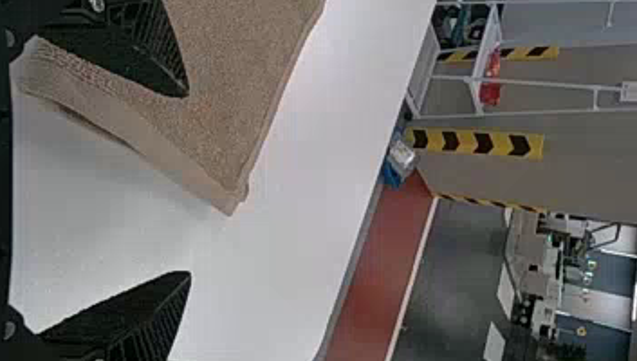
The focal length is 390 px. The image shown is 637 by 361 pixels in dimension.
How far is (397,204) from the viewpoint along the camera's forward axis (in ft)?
8.386

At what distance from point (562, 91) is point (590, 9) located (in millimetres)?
508

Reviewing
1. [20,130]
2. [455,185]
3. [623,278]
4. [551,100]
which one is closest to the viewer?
[20,130]

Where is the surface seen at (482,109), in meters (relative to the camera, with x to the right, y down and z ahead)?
(0.900, -0.391, 2.096)

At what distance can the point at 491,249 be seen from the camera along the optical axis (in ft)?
16.857

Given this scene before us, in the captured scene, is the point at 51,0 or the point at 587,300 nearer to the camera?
the point at 51,0

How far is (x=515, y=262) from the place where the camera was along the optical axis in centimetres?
651.8

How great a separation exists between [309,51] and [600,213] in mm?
2575

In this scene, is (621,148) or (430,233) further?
(430,233)

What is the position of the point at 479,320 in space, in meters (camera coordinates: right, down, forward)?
(2.111, 1.837, 5.006)

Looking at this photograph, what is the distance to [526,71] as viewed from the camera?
2.221 m

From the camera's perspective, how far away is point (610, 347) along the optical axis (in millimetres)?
10390

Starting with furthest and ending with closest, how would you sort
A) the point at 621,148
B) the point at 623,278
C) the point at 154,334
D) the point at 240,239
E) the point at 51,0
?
1. the point at 623,278
2. the point at 621,148
3. the point at 240,239
4. the point at 154,334
5. the point at 51,0

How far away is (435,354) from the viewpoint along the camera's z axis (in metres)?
3.645

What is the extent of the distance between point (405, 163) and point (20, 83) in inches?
82.75

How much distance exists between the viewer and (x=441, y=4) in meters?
2.537

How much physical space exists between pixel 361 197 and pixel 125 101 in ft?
1.020

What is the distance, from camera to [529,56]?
2.253 m

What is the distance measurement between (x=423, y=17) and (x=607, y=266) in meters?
12.427

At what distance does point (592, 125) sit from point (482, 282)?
11.456 feet

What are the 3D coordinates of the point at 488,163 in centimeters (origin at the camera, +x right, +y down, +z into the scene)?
(100.5, -10.2, 226.3)

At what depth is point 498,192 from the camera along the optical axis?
2522 millimetres

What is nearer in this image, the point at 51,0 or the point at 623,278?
the point at 51,0
